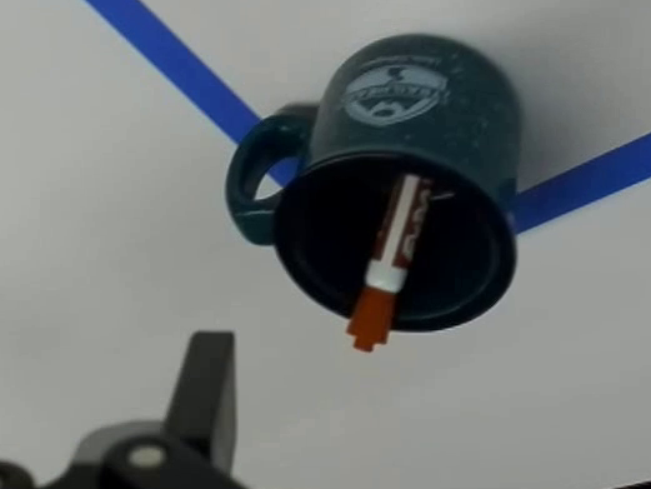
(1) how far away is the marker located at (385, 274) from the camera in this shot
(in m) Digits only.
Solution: 0.400
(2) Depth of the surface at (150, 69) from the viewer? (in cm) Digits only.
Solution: 46.4
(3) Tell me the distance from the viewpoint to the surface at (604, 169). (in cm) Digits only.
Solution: 45.3
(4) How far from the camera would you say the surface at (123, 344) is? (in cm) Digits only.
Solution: 65.0
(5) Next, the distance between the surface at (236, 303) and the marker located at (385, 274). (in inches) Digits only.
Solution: 8.1
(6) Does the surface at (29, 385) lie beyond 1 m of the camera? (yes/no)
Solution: no
